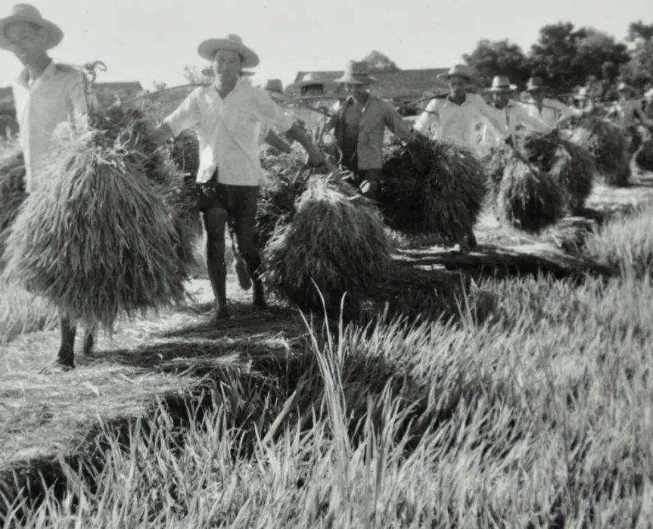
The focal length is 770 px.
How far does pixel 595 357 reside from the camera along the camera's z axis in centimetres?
325

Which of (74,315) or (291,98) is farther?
(291,98)

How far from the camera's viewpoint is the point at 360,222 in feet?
13.7

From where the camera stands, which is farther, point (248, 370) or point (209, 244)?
point (209, 244)

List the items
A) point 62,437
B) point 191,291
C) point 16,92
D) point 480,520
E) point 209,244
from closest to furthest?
point 480,520 → point 62,437 → point 16,92 → point 209,244 → point 191,291

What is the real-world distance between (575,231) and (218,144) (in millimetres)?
4819

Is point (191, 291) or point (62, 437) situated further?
point (191, 291)

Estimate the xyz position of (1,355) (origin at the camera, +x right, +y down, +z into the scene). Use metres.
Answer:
(-1.55, 0.43, 3.63)

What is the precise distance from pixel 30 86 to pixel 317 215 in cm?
157

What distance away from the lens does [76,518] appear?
6.07 ft

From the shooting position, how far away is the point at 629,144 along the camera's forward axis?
1284 cm

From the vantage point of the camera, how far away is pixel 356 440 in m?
2.76

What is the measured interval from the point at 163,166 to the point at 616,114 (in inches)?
628

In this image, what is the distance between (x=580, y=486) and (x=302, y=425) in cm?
98

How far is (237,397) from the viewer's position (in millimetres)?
2797

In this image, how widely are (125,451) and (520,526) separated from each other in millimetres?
1312

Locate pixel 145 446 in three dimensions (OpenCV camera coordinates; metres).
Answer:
(-0.61, 0.61, 2.60)

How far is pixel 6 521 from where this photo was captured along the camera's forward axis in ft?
5.95

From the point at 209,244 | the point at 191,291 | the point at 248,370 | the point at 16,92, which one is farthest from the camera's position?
the point at 191,291

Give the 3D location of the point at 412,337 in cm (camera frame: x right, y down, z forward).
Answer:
(38, 32, 340)

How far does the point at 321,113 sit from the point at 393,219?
3.35ft

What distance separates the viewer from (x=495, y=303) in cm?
420

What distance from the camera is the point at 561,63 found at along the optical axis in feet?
155
